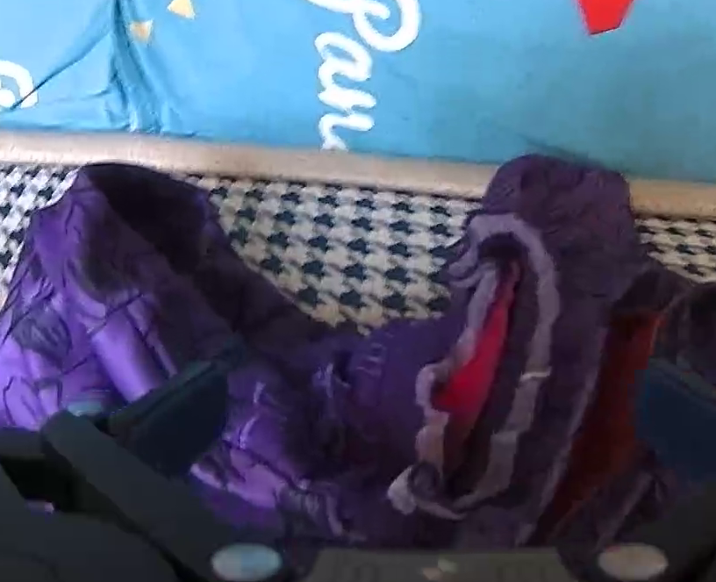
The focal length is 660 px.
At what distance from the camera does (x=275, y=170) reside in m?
0.443

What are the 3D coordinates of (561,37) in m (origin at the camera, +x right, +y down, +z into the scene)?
(0.142, -0.179, 0.423)

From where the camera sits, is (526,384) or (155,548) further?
(526,384)

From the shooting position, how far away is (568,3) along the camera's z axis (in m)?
0.413

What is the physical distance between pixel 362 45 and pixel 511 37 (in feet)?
0.344

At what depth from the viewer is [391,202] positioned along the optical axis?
0.439 meters

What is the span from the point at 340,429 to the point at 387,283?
13.7cm

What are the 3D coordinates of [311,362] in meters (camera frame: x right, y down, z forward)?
(-0.021, 0.032, 0.292)

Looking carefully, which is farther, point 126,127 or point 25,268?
point 126,127

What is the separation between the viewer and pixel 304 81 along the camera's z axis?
44.3cm

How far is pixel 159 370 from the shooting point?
23.4cm

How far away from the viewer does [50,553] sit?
6.2cm

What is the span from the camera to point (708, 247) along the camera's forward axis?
422 millimetres

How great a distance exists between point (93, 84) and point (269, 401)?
0.318 meters

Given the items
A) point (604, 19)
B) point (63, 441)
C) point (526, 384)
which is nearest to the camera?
point (63, 441)

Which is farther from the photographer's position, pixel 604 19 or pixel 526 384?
pixel 604 19

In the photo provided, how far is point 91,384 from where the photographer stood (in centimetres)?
26.2

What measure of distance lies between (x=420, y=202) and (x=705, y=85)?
24.0 cm

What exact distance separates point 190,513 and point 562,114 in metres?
0.438

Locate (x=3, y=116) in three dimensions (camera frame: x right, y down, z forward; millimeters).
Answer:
(-290, -130, 457)

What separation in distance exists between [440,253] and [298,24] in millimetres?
187

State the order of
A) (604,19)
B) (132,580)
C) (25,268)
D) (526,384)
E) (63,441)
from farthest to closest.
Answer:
1. (604,19)
2. (25,268)
3. (526,384)
4. (63,441)
5. (132,580)

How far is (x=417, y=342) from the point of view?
0.919 ft
